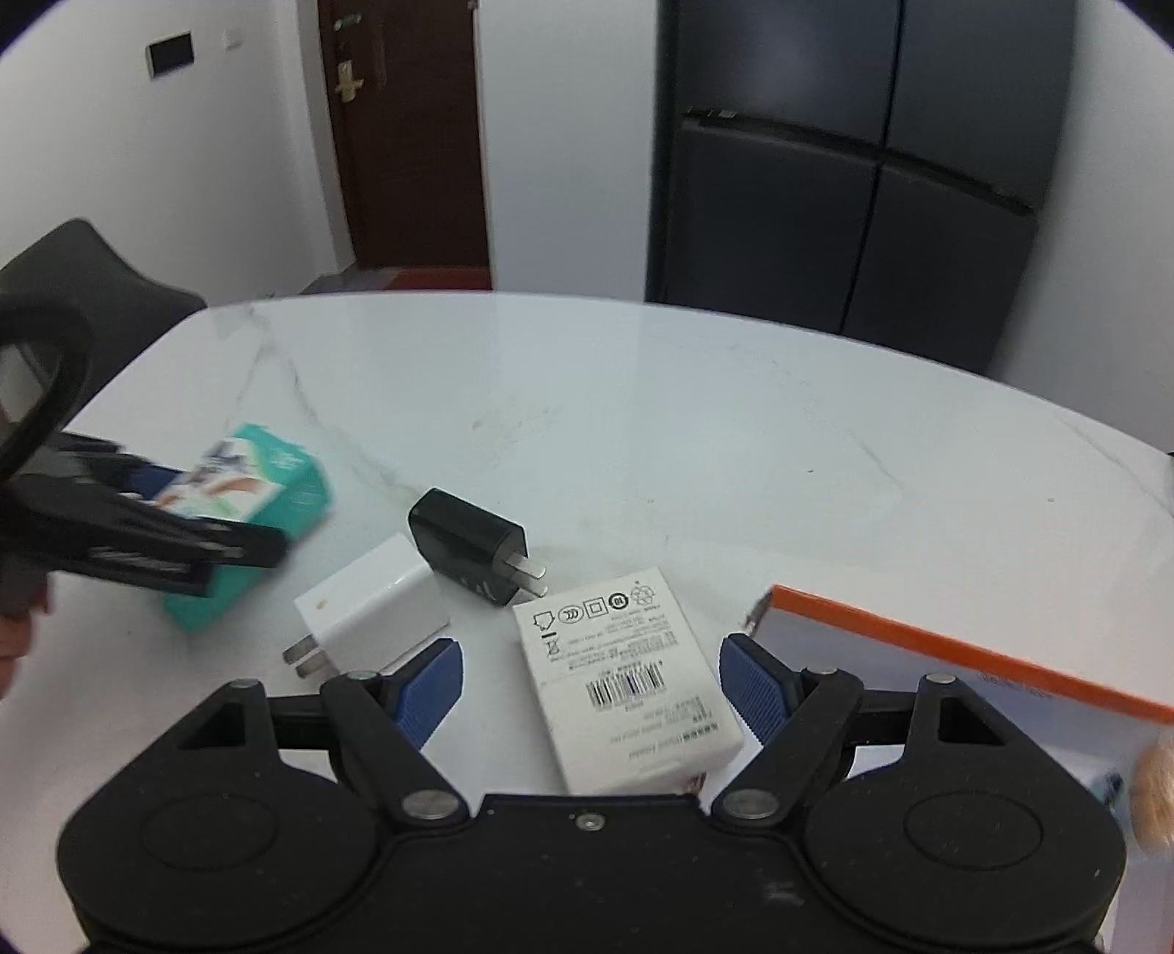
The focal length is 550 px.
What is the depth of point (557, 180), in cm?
93.0
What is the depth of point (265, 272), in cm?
163.3
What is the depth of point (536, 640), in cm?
16.7
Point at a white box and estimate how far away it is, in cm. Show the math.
Pixel: (637, 713)
Edges: (544, 715), (708, 664)
Apparent size = sqrt((708 - 544)**2 + (715 - 664)**2) = 172 px
True size ~ 5.1 cm
Depth = focal length * true size / apparent size = 550 * 5.1 / 172 = 16.3 cm
